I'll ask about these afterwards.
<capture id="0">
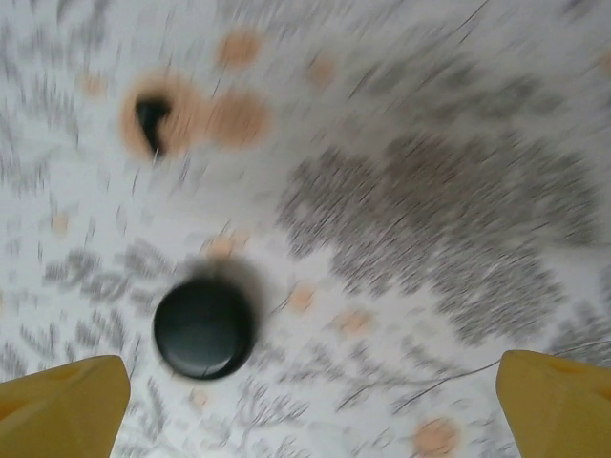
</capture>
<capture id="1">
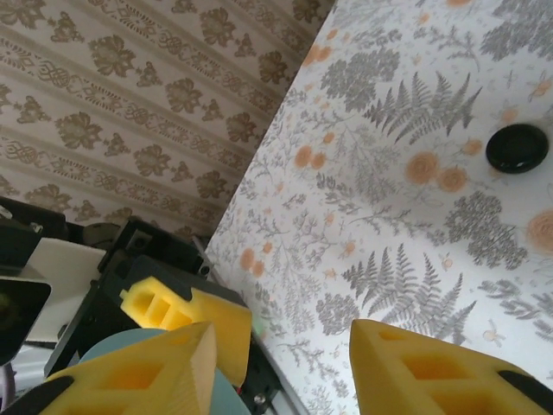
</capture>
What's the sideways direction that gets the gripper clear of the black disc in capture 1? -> Left.
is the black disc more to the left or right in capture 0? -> Left.
